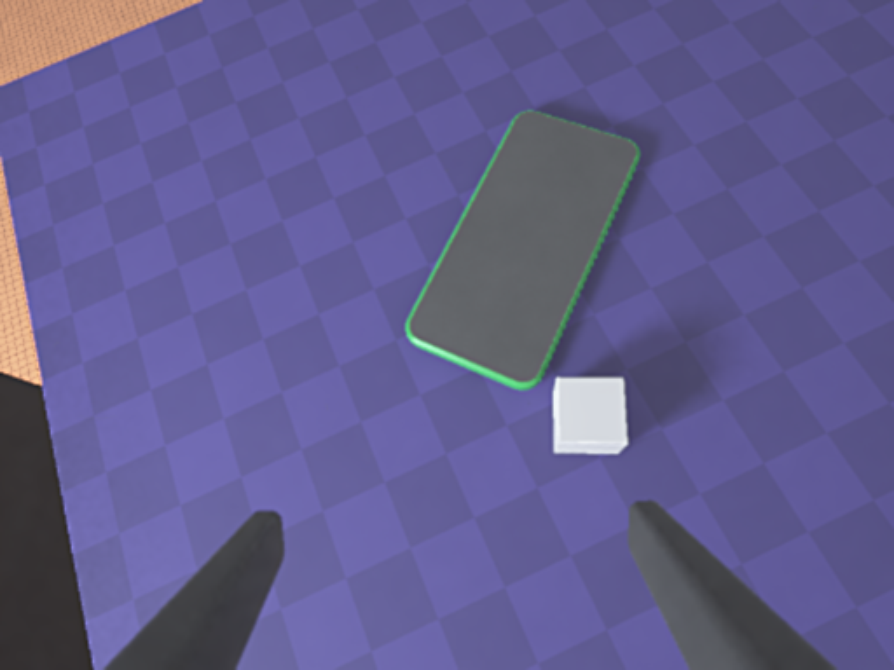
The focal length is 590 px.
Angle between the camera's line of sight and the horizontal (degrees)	69°
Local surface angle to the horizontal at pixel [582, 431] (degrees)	1°
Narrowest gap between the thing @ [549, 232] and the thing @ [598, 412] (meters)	0.008 m
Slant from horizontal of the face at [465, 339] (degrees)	0°
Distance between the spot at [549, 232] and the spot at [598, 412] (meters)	0.102 m
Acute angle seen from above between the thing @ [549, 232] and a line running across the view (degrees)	64°
